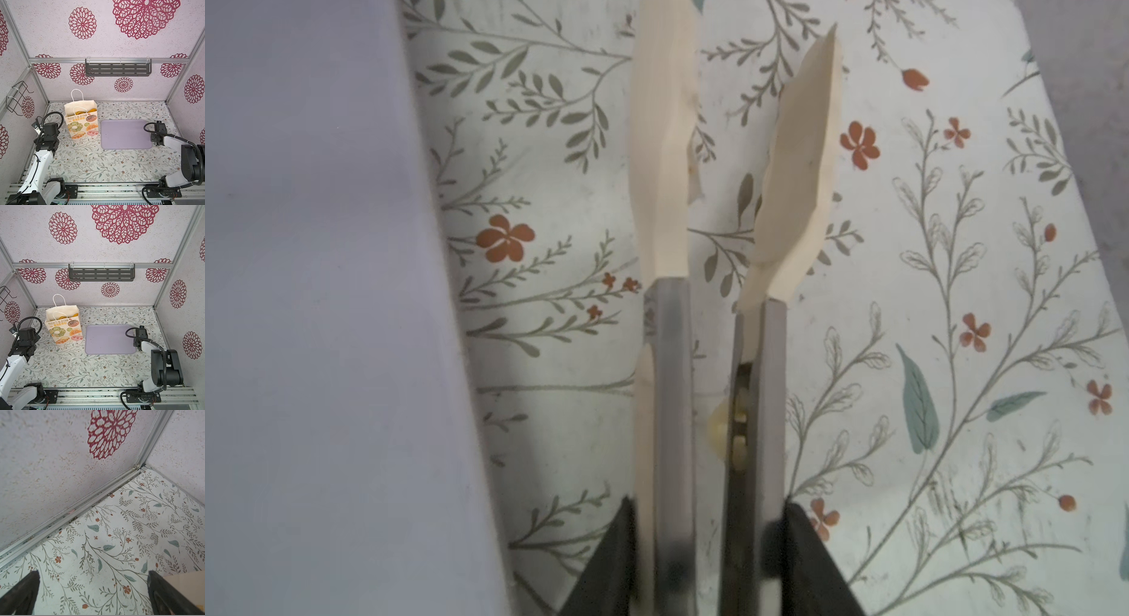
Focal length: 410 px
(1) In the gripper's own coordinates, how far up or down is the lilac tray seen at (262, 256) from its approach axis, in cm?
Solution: 4.9 cm up
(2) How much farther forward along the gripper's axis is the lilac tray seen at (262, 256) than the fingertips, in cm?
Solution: 3.7 cm
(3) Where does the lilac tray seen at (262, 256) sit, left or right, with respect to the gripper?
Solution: Left
